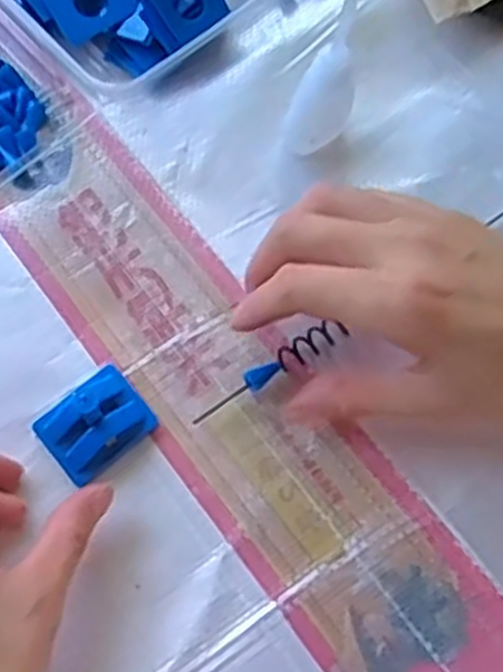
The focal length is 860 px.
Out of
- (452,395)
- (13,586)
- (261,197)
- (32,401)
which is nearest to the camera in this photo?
(13,586)

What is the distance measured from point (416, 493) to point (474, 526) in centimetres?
2.5

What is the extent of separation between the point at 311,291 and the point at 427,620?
0.137m

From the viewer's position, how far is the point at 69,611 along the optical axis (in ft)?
1.130

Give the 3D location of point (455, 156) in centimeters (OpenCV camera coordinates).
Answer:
(9.8, -8.8, 42.7)

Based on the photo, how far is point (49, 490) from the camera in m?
0.357

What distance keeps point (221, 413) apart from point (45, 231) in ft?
0.394

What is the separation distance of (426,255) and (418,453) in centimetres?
9.4

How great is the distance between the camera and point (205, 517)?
1.183ft

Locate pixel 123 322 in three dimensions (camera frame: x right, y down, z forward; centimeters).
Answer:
(-5.8, -0.6, 38.6)

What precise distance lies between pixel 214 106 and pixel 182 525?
0.670 ft

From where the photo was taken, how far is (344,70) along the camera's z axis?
36.7 centimetres

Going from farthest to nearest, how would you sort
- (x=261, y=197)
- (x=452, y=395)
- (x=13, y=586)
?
(x=261, y=197), (x=452, y=395), (x=13, y=586)

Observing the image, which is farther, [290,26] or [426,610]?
[290,26]

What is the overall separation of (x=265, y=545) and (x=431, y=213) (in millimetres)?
147

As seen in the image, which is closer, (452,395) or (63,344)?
(452,395)

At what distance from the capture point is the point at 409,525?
364 millimetres

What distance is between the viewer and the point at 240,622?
347 mm

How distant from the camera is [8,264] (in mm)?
391

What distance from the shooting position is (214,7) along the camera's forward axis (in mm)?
426

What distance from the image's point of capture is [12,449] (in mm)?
360

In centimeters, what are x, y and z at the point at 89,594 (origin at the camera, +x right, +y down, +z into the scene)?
(-6.5, 10.3, 34.8)
